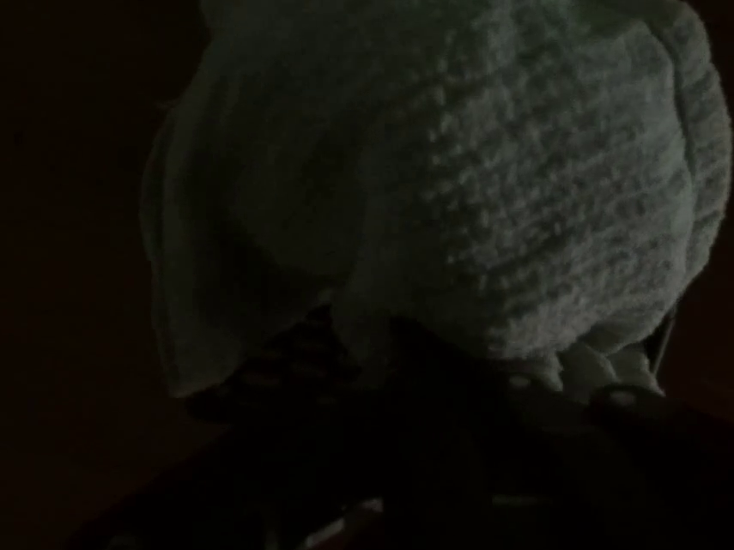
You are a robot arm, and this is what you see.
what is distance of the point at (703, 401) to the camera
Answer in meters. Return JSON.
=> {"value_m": 0.346}
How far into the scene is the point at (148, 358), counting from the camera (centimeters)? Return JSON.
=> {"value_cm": 32.3}
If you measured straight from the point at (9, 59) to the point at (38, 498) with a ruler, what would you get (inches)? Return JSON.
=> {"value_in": 9.8}
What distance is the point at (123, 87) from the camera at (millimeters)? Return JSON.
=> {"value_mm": 268}
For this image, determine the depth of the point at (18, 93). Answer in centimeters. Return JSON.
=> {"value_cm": 26.7}
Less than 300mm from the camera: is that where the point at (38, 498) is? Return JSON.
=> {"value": false}
